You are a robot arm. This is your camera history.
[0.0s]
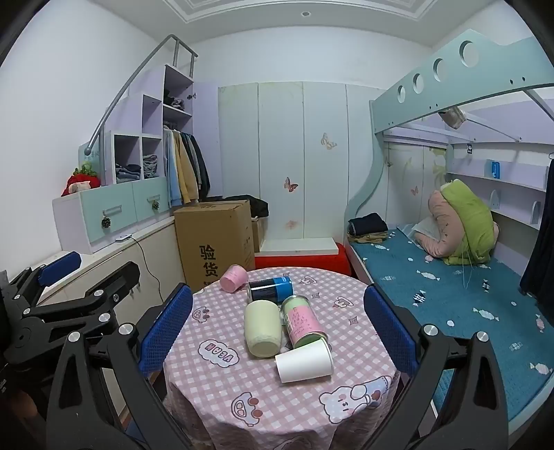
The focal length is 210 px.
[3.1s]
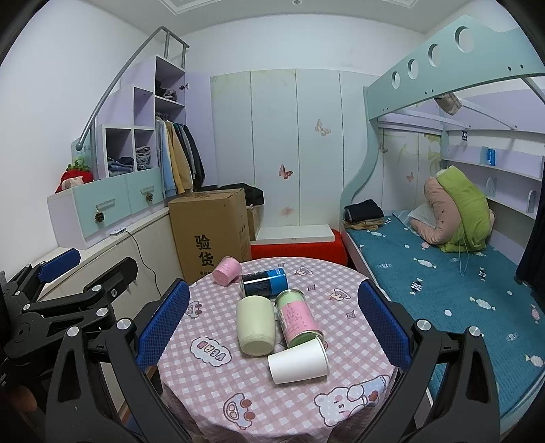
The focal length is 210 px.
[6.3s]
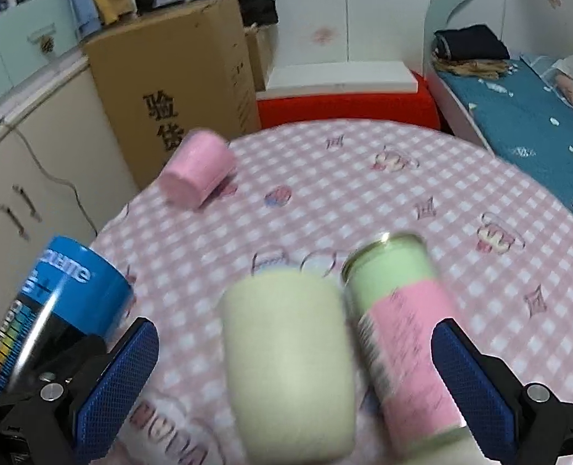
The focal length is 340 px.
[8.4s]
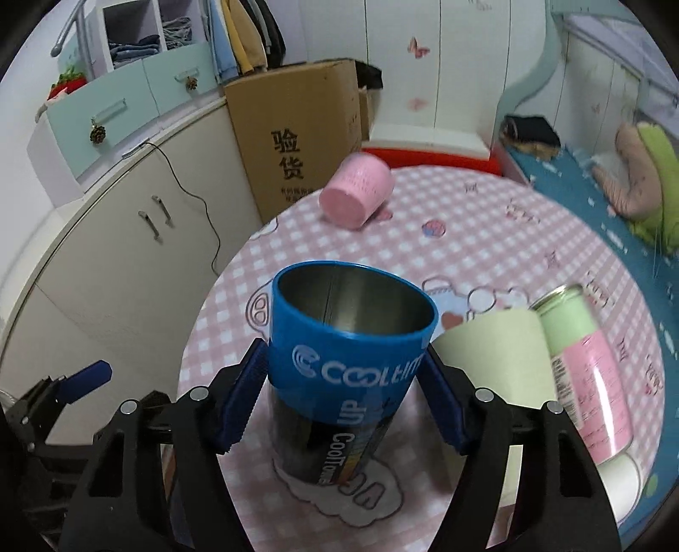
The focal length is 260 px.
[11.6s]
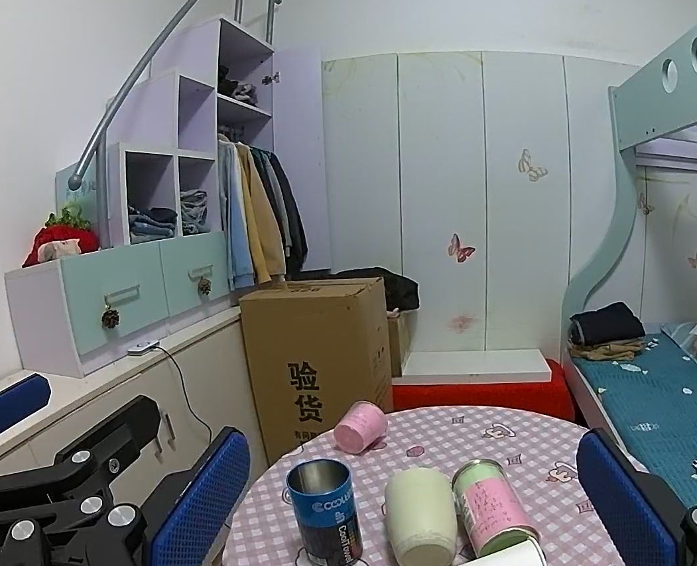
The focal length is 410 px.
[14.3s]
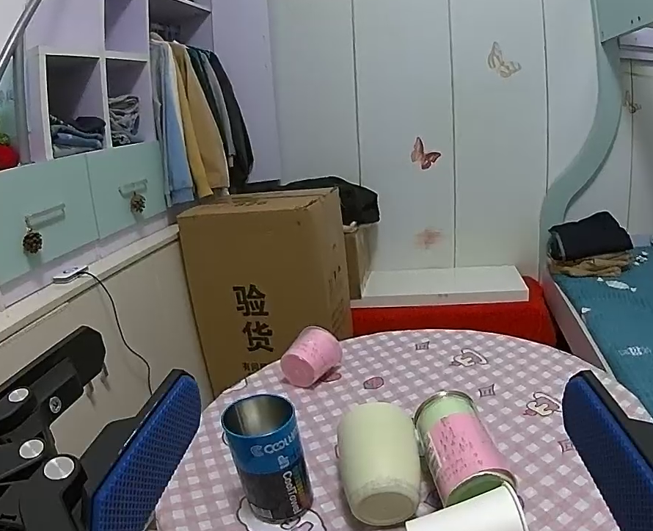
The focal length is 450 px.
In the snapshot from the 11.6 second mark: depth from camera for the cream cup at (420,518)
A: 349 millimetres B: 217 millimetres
A
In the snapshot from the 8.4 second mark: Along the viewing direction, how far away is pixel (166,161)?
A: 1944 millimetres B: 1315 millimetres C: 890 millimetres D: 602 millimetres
D
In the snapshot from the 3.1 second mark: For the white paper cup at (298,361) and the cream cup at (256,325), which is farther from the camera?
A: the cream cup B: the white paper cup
A
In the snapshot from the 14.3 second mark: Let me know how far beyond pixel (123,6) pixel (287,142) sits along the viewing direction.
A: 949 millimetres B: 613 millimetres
B
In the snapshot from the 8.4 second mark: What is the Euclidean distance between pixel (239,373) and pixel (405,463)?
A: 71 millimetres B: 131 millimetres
B
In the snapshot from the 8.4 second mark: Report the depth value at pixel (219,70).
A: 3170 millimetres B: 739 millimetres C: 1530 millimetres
B
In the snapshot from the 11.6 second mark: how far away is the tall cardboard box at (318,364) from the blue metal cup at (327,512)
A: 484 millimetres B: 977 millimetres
B
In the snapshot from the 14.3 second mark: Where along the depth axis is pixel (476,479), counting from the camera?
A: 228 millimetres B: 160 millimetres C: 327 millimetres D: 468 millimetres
C
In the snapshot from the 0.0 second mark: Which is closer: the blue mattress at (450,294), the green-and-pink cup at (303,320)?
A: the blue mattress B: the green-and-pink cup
B
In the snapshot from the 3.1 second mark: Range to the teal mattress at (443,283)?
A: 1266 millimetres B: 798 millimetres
B
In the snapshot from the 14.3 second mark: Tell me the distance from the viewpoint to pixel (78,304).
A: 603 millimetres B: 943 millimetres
B
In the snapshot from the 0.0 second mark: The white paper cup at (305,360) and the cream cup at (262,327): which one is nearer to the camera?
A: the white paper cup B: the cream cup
A
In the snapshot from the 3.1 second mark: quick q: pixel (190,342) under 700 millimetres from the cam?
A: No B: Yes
B
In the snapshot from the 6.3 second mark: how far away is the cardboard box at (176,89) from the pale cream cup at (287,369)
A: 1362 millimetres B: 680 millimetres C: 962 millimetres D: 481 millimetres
C
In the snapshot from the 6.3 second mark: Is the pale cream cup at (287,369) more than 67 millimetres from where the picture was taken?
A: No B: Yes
B
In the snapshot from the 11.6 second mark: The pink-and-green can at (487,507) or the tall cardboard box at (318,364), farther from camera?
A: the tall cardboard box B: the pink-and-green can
A
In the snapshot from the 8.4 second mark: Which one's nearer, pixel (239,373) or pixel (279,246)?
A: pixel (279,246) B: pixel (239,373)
B
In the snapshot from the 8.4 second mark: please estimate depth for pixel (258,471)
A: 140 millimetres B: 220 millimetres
A
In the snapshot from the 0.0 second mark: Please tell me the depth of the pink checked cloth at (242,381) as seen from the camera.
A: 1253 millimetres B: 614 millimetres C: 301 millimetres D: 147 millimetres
C
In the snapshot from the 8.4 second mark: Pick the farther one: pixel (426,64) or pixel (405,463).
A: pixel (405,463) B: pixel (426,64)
B
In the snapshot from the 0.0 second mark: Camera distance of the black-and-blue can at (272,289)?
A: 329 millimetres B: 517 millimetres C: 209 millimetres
B
